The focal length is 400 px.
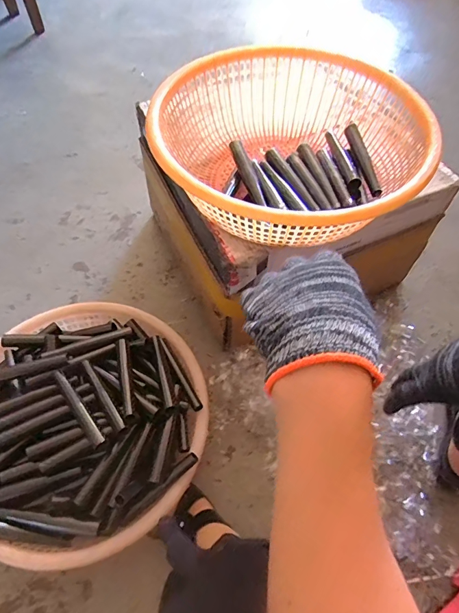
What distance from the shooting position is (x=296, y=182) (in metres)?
0.61

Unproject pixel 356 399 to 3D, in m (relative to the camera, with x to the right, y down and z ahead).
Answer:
(0.068, 0.050, 0.213)

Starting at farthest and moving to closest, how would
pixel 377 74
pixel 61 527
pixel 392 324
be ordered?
pixel 392 324
pixel 377 74
pixel 61 527

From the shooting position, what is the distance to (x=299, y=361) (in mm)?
221

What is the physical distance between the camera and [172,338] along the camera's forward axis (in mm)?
715

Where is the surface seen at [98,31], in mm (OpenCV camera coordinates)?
(-481, -1011, 1469)

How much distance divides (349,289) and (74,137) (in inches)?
45.39

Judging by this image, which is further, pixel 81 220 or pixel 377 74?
pixel 81 220

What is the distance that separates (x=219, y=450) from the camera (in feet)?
2.39

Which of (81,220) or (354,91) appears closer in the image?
(354,91)

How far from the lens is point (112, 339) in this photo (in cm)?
67.4

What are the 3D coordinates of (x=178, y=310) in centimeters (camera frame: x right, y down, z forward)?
(-11.2, 1.0, 87.2)

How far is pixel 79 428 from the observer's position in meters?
0.59

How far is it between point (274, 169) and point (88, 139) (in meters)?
0.76

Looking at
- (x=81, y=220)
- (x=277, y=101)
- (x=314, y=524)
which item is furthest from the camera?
(x=81, y=220)

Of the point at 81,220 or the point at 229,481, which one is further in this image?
the point at 81,220

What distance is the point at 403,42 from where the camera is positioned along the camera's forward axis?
1443mm

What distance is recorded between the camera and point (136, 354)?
71.9 centimetres

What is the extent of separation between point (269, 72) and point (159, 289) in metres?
0.48

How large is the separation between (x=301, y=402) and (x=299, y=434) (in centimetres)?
1.7

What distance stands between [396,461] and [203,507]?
1.153 feet

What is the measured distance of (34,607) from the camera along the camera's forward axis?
1.992 feet

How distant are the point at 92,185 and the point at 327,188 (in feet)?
2.30
